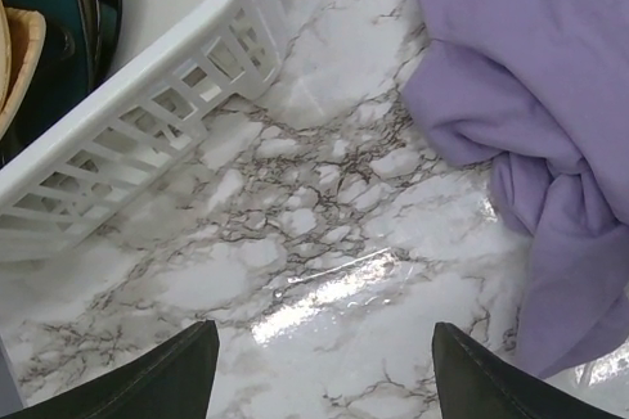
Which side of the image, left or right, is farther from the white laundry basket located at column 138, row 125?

Right

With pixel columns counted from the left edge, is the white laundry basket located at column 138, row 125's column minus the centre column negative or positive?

Negative

